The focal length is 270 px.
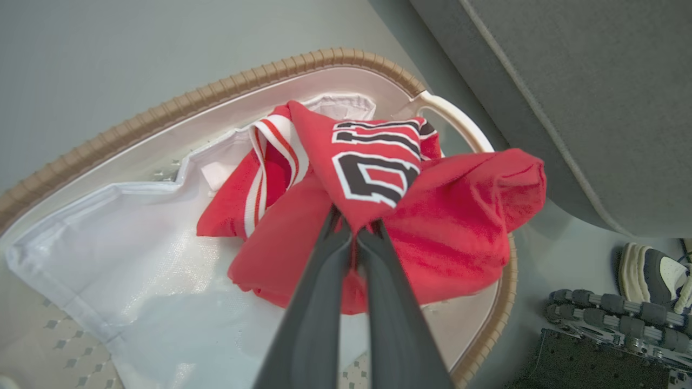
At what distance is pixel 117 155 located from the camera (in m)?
0.137

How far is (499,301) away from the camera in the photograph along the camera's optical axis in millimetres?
193

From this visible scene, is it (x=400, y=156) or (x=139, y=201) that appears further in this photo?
(x=139, y=201)

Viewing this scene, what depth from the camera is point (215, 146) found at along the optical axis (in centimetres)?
17.4

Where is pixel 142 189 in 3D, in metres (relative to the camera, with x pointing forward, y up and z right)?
(0.161, -0.003, -0.128)

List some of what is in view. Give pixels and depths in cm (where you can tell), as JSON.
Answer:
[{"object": "black roller assembly", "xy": [611, 319], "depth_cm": 23.5}, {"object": "basket", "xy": [217, 94], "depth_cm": 14.9}, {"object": "shoe", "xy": [654, 276]}, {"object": "red jersey", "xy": [459, 215]}]

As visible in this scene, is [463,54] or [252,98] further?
[463,54]

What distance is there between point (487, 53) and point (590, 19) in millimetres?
97

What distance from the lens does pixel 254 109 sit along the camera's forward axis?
0.576 ft

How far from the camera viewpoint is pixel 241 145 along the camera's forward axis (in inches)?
7.32

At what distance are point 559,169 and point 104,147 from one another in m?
0.422

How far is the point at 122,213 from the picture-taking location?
0.519ft

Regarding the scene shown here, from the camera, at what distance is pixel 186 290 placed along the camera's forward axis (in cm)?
20.6

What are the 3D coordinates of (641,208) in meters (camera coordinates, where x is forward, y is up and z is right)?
(0.261, -0.025, 0.308)

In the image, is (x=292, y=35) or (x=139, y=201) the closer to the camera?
(x=139, y=201)

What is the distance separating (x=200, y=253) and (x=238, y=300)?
5.0 cm

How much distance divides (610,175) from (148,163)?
16.10 inches

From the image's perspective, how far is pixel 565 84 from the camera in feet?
0.827
